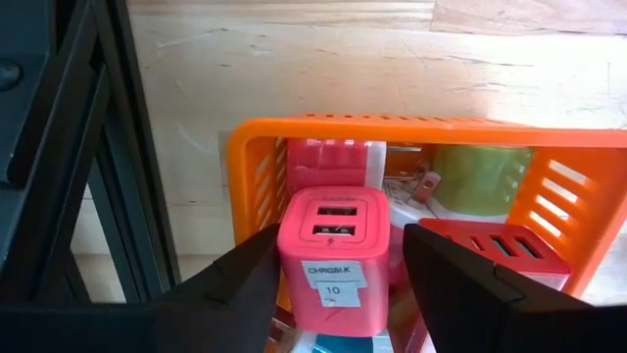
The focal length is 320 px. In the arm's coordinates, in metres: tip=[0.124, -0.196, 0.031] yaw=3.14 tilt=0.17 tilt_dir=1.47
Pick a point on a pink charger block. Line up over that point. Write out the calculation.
Pink charger block: at (334, 231)
Going straight down, the gripper lands at: (345, 234)
Error right in the picture ≈ -0.004 m
Error up in the picture ≈ 0.014 m
Picture right, in the arm's axes = (cos(yaw), sin(yaw)) = (cos(3.14), sin(3.14)) = (-1.000, 0.002)
Picture up, in the arm's axes = (-sin(yaw), cos(yaw)) = (-0.002, -1.000)
Move = error right · picture right + error up · picture up = -0.004 · (-1.000, 0.002) + 0.014 · (-0.002, -1.000) = (0.004, -0.014) m
New position = tip + move = (0.124, -0.196) + (0.004, -0.014) = (0.128, -0.210) m
Distance to move = √(0.004² + (-0.014)²) = 0.015 m
Lined up already (within 0.02 m)? 0.015 < 0.02, so yes
